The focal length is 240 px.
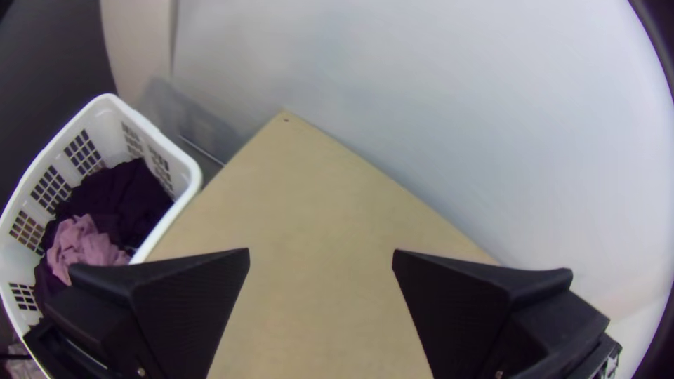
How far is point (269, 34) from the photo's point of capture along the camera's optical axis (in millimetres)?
385

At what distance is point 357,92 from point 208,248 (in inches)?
14.46

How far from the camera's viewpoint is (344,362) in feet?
1.021

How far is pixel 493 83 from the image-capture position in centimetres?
28.5

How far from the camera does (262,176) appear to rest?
16.27 inches

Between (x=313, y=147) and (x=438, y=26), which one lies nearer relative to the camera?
(x=438, y=26)

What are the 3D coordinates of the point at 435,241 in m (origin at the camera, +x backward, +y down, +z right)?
(-0.477, 0.103, 0.251)

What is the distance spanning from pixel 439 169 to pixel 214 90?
1.880ft

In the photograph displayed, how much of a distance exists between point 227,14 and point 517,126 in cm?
60.2

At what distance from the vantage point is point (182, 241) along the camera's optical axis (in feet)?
1.046

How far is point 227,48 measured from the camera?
43.9cm

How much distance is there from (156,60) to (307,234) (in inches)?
28.09

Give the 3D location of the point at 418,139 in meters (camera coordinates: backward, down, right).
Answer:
(-0.433, -0.106, 0.189)

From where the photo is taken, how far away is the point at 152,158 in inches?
17.37

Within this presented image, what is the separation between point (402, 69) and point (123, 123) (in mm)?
590

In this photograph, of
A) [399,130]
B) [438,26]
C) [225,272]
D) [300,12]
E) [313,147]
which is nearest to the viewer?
[225,272]

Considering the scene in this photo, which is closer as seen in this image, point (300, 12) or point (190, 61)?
point (300, 12)

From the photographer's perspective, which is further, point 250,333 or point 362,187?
point 362,187

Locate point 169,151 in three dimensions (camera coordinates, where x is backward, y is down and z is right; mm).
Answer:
(-379, -79, -276)

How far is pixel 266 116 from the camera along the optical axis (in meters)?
0.545

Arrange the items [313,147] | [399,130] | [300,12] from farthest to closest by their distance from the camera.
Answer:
[313,147]
[399,130]
[300,12]

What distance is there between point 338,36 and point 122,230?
564mm

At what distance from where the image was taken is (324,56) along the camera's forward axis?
38.5 centimetres
